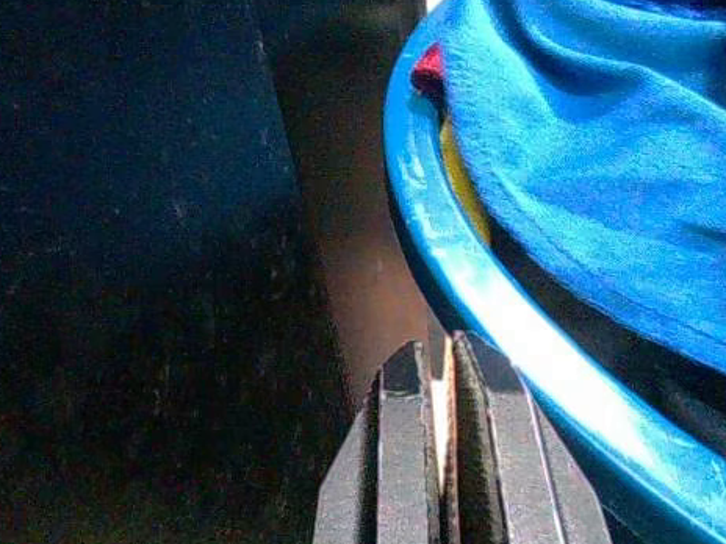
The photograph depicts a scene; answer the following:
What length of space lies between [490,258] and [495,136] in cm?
4.2

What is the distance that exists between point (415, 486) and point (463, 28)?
137 millimetres

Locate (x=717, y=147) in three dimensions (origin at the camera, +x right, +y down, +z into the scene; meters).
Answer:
(0.083, -0.029, 0.149)

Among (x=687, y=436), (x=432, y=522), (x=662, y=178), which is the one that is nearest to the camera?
(x=432, y=522)

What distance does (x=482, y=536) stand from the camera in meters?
0.071

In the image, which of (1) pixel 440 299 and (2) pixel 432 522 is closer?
(2) pixel 432 522

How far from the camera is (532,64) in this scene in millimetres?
175

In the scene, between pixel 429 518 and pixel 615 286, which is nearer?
pixel 429 518

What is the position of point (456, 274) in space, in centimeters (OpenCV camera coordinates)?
(2.1, 0.1, 14.4)

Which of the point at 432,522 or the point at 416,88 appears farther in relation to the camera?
the point at 416,88

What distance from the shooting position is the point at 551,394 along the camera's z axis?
0.400ft

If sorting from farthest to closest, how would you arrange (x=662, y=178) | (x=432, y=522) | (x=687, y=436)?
(x=662, y=178)
(x=687, y=436)
(x=432, y=522)

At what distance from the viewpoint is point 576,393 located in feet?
0.401

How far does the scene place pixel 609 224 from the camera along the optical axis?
151 mm

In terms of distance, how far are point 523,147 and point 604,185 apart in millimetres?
23

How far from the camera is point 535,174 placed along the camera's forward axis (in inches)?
6.45

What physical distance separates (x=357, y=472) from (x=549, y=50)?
0.139 metres

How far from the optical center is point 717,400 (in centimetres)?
12.6

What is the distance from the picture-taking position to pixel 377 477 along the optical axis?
3.07 inches

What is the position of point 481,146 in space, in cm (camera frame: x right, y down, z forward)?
(3.1, -3.2, 16.6)

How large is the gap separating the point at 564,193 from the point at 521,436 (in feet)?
0.315

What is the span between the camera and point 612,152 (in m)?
0.161

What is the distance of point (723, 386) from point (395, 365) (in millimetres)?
71
